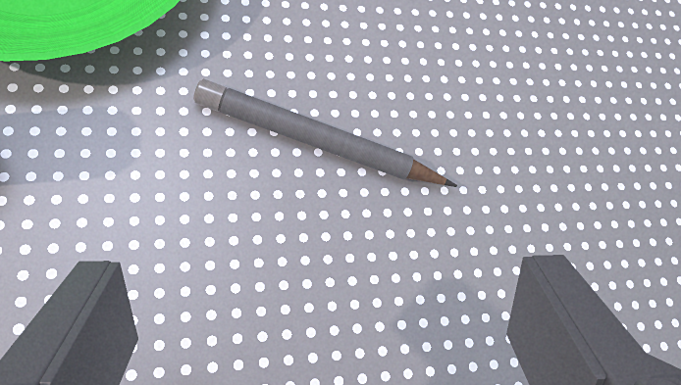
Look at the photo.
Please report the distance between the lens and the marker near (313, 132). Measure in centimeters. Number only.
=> 21.8
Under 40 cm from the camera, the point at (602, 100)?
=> yes
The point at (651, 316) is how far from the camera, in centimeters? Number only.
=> 24.4
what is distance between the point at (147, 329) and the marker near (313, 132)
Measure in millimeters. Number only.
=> 102
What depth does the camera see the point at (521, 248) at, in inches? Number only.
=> 9.4
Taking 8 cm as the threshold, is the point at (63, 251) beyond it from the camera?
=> yes
